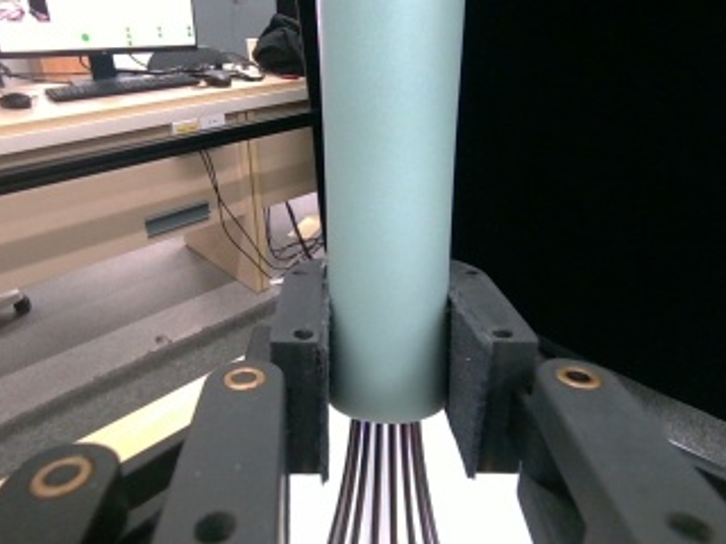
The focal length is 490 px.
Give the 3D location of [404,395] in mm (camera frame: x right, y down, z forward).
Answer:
(7, 22, 89)

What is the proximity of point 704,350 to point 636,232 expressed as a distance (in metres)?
0.197

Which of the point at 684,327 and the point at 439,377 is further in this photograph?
the point at 684,327

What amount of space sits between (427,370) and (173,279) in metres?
1.991

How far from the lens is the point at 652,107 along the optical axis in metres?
0.699

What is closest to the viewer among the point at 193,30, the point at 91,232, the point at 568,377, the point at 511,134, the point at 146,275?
the point at 568,377

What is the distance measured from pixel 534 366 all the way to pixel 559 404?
0.012 m

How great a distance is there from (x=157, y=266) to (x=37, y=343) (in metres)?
0.566

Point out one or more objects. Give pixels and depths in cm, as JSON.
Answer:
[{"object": "teal handle", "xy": [391, 214], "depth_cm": 8.1}]

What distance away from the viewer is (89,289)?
6.103ft

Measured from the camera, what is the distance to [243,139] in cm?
121.5

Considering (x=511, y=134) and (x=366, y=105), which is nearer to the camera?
(x=366, y=105)

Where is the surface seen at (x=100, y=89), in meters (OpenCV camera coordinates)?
(-0.770, -0.537, 1.389)

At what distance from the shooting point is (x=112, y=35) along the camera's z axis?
4.881 ft

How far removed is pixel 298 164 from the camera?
1.762 meters

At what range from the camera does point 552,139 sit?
801 mm

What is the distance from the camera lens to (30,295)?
1.810m

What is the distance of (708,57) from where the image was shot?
2.103ft
